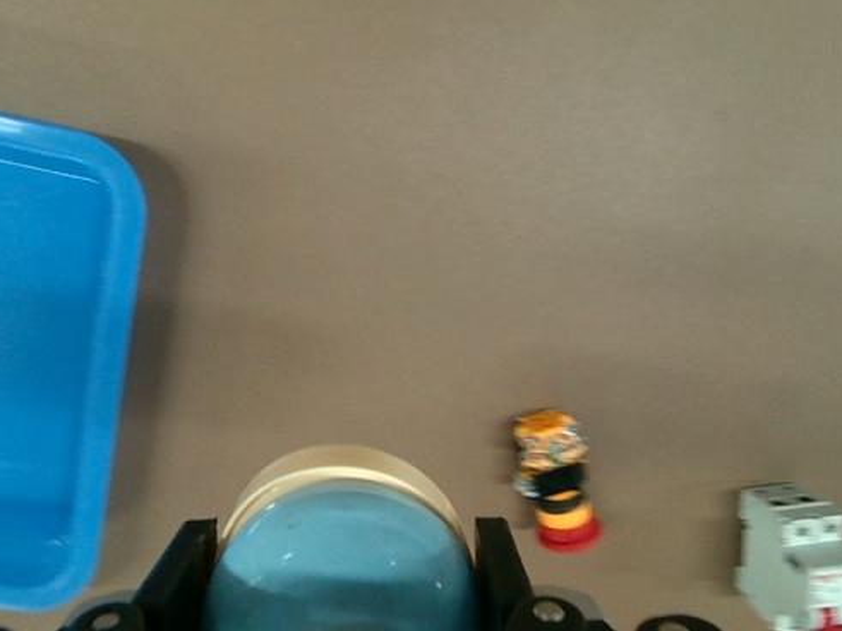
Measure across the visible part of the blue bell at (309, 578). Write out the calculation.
True size ≈ 5.4 cm
Edge pixels: (211, 578), (474, 578)
Size in the image = 474 − 211 = 263 px
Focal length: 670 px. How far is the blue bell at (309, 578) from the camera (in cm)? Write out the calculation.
Depth = focal length × true size / size in the image = 670 × 5.4 / 263 = 13.8 cm
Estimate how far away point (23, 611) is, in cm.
36.3
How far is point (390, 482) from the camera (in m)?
0.148
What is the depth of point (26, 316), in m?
0.354
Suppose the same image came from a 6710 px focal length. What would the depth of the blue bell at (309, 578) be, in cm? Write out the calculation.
Depth = focal length × true size / size in the image = 6710 × 5.4 / 263 = 137.8 cm
